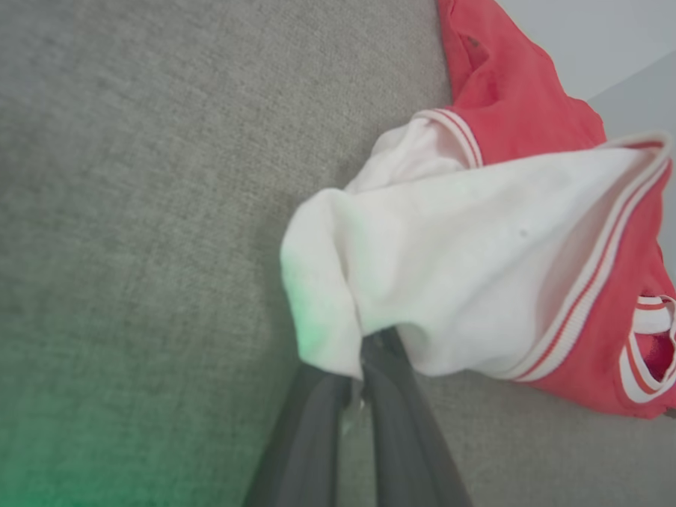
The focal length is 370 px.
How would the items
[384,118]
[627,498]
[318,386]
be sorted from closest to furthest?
[318,386]
[384,118]
[627,498]

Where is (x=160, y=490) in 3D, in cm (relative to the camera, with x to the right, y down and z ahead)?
(-3.3, 4.4, 7.0)

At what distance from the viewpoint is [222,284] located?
0.083 meters

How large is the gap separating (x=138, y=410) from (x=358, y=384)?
0.041 meters

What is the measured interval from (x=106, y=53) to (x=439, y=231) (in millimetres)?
84

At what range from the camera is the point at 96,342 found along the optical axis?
6.9 cm

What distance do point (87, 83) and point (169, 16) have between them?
0.029 metres

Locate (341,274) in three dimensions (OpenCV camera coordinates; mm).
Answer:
(1, 4, 79)

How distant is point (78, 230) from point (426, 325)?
0.233ft

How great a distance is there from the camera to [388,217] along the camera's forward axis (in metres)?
0.084

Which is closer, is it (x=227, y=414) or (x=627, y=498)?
(x=227, y=414)

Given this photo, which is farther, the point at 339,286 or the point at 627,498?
the point at 627,498

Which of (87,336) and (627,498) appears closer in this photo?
(87,336)

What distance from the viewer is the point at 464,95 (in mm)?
152

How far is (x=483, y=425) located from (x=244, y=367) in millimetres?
85

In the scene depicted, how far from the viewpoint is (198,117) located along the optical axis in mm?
88

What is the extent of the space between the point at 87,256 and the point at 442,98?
0.142 m

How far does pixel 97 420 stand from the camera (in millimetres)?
67

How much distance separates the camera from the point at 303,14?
4.64 inches

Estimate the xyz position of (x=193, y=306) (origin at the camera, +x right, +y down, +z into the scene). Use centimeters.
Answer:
(-3.0, 1.1, 7.9)

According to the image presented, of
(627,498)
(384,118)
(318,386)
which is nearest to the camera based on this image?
(318,386)

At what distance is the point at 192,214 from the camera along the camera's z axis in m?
0.083

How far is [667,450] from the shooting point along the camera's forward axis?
21.1 centimetres
